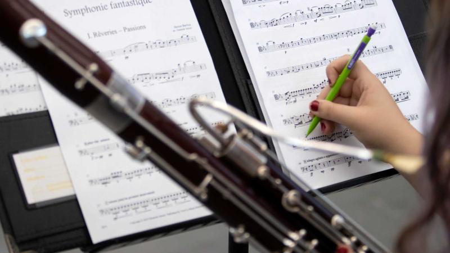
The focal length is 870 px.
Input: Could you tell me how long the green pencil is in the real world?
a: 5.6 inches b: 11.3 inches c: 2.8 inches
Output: a
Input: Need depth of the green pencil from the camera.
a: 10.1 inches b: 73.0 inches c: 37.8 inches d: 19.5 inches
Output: c
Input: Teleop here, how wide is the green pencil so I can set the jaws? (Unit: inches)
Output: 0.3 inches
